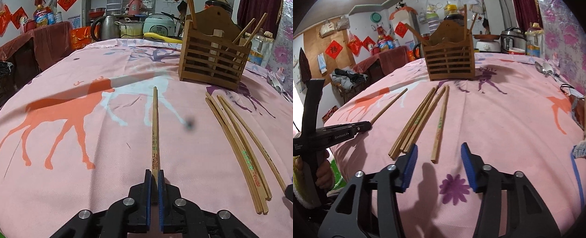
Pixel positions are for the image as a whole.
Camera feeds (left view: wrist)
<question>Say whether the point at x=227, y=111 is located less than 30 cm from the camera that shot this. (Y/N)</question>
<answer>Y</answer>
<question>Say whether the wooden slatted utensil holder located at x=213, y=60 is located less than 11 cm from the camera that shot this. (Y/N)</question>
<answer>N</answer>
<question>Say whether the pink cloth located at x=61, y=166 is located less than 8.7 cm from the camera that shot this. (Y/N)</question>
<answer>N</answer>
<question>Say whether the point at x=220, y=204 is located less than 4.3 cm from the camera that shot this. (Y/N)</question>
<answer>N</answer>
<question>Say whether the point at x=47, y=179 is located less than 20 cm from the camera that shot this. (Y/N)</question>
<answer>Y</answer>
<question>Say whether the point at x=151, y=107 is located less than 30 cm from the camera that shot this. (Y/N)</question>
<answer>Y</answer>
